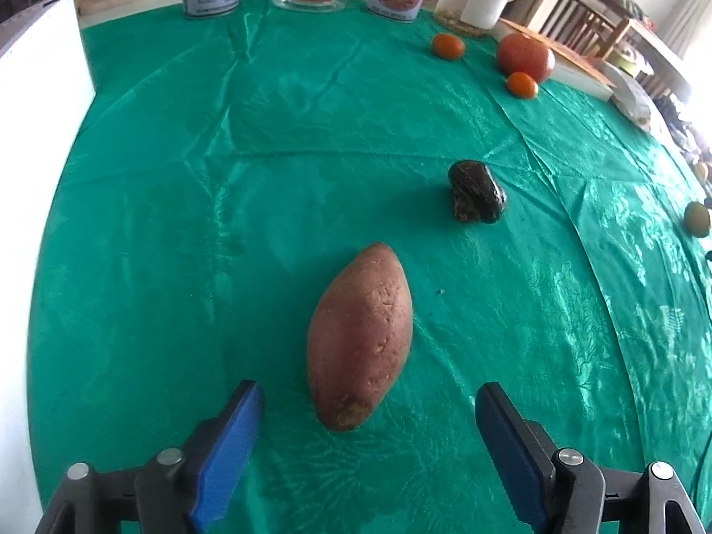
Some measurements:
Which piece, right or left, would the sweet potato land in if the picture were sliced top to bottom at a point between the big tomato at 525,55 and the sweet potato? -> left
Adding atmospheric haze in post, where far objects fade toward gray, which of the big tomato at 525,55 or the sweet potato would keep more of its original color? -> the sweet potato
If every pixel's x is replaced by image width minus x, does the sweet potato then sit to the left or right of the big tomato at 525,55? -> right
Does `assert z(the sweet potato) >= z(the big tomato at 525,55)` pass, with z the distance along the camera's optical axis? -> no
